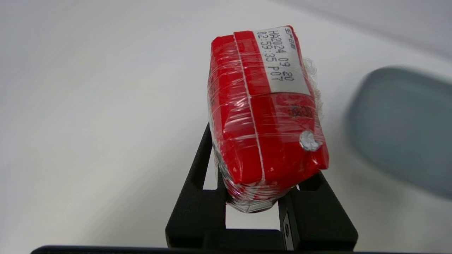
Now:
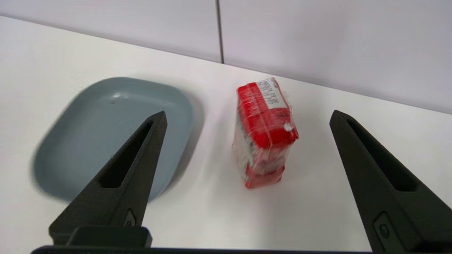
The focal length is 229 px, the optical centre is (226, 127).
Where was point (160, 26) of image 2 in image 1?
[415, 19]
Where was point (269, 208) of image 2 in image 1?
out of view
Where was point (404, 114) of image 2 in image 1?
out of view
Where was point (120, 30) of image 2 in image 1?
[352, 16]
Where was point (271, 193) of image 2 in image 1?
out of view
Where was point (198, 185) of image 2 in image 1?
out of view
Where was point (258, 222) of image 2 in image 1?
out of view
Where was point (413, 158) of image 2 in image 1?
out of view
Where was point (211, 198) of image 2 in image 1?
out of view
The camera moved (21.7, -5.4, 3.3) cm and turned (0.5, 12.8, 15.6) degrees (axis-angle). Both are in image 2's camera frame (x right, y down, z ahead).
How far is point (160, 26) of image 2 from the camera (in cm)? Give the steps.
Match in image 1: (415, 19)
Lens distortion: small
Without the rotation = (415, 19) rotated by (-0.5, -12.8, -15.6) degrees = (312, 0)
Parallax in x = 312 − 160 = 152 px
Pixels from centre = 312 − 226 = 86 px
Depth = (focal length × move right − pixels from centre × move ahead) ÷ parallax = (229 × 21.7 − 86 × 3.3) ÷ 152 = (4969.3 − 283.8) ÷ 152 = 4685.5 ÷ 152 = 30.8 cm
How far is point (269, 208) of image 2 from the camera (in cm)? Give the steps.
Match in image 1: out of view, so can't triangulate
Estimated depth ≈ 20.4 cm
